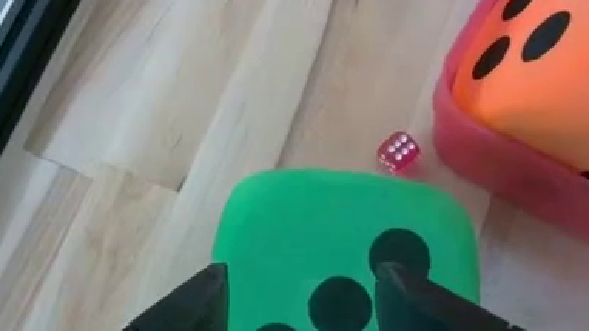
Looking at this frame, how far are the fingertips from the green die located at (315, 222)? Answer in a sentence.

The green die located at (315, 222) lies roughly 34 millimeters from the fingertips.

